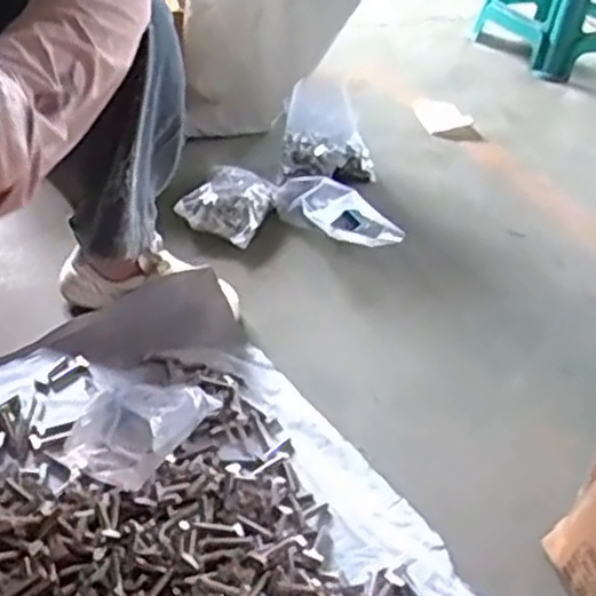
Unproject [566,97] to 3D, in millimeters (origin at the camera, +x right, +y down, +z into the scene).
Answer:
(704, -530, 2131)

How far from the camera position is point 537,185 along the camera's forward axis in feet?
5.320

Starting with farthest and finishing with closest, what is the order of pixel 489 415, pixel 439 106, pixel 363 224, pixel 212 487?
pixel 439 106, pixel 363 224, pixel 489 415, pixel 212 487

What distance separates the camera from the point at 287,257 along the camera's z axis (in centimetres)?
134.7

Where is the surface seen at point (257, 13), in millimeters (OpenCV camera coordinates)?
(-77, -560, 1523)

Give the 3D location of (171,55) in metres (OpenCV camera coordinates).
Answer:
(-0.138, -0.264, 0.844)

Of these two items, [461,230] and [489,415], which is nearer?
[489,415]

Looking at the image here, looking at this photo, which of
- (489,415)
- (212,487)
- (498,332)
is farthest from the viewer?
(498,332)

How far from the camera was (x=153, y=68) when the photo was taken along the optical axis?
81.6 cm

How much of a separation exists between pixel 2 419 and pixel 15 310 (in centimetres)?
21.6

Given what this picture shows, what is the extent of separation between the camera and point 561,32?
83.49 inches

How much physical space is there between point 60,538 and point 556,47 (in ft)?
6.088

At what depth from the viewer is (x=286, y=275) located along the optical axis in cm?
128.5

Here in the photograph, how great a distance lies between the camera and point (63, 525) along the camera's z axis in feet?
2.678

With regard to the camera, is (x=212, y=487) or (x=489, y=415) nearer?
(x=212, y=487)

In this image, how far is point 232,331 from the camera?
1.155 m

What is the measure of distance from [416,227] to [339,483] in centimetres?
61.8

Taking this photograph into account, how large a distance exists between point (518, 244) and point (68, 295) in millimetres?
812

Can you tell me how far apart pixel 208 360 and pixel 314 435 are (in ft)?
0.608

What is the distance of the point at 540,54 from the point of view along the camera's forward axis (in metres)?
2.202

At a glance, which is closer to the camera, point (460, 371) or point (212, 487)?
point (212, 487)

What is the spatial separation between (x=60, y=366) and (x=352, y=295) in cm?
46.1

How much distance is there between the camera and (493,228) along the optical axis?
152.7cm
